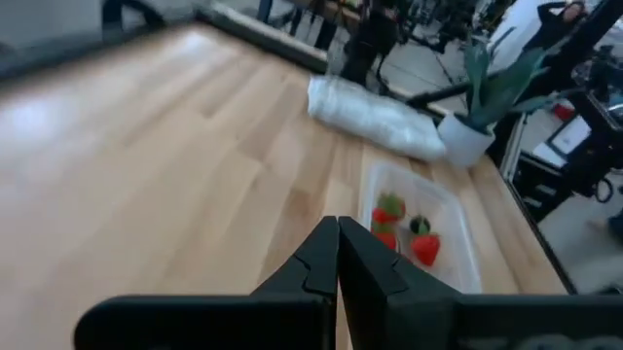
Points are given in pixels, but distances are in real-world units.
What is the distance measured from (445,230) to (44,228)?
39.8 centimetres

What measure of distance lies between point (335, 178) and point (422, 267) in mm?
157

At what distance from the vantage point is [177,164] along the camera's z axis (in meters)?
0.34

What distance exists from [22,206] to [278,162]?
251 millimetres

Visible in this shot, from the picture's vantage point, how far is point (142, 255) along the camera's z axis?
0.25 metres

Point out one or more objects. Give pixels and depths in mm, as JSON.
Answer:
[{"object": "tupperware", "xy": [448, 218], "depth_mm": 389}]

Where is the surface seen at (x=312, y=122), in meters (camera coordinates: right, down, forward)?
(-0.002, -0.092, 0.528)

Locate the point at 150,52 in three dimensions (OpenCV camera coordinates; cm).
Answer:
(-26.2, -20.1, 50.0)

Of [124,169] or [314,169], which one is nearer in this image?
[124,169]

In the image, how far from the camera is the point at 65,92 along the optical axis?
35.9cm

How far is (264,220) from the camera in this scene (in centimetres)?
32.8

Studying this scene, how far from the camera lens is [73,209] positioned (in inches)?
10.18

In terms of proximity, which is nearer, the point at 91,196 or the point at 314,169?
the point at 91,196

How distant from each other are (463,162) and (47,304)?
0.63 m

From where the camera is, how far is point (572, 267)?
0.48 meters

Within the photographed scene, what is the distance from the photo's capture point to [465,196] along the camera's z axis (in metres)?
0.53

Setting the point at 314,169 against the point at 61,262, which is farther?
the point at 314,169

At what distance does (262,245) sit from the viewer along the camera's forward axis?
303mm
